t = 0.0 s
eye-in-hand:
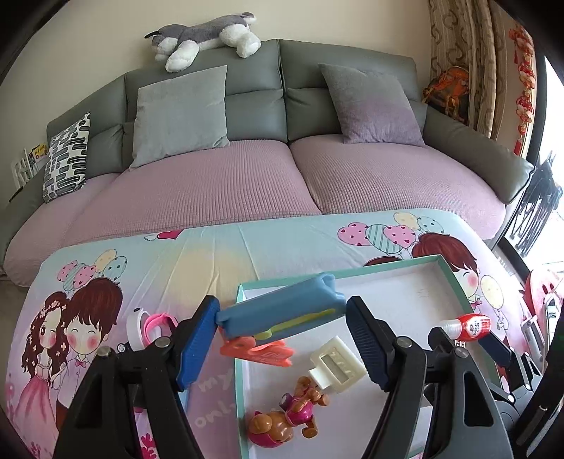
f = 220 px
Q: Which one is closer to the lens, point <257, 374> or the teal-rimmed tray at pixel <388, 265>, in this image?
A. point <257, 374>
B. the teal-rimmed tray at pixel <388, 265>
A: A. point <257, 374>
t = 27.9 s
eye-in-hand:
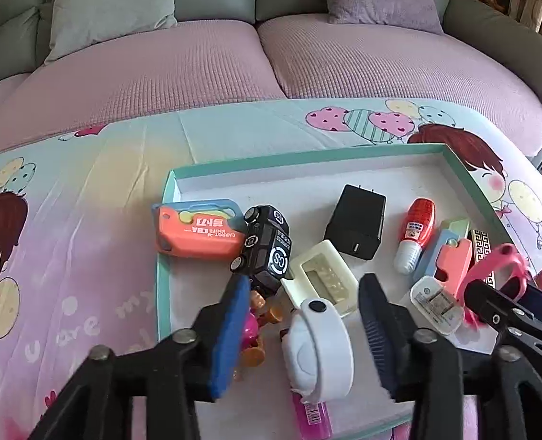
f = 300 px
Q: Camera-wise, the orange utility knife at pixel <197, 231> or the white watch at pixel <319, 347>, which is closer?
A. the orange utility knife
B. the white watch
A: B. the white watch
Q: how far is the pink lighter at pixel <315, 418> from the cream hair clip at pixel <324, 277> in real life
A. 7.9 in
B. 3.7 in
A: B. 3.7 in
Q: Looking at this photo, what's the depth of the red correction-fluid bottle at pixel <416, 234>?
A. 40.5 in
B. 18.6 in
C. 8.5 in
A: C. 8.5 in
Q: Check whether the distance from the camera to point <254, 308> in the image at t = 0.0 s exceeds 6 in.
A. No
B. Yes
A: A. No
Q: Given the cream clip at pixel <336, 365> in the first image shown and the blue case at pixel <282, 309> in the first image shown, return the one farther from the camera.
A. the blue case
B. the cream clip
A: B. the cream clip
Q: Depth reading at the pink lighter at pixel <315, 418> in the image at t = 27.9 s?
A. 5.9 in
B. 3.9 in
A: A. 5.9 in
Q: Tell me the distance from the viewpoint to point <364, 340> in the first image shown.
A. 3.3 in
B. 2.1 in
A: A. 3.3 in
